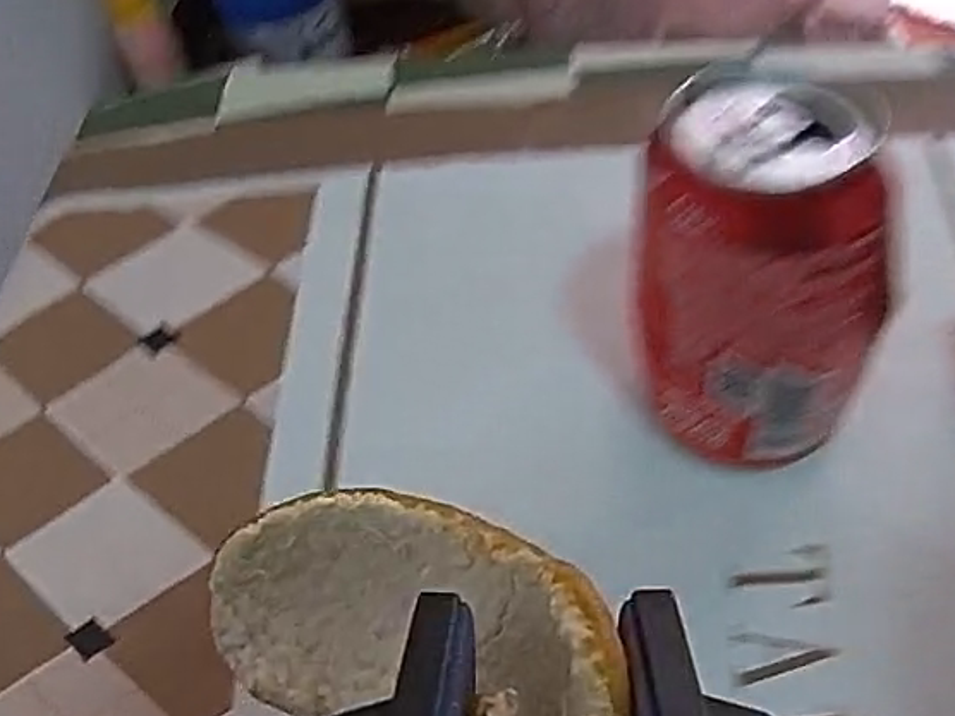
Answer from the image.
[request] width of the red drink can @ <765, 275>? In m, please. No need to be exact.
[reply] roughly 0.07 metres
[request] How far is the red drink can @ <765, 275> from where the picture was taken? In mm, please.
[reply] Close to 274 millimetres.
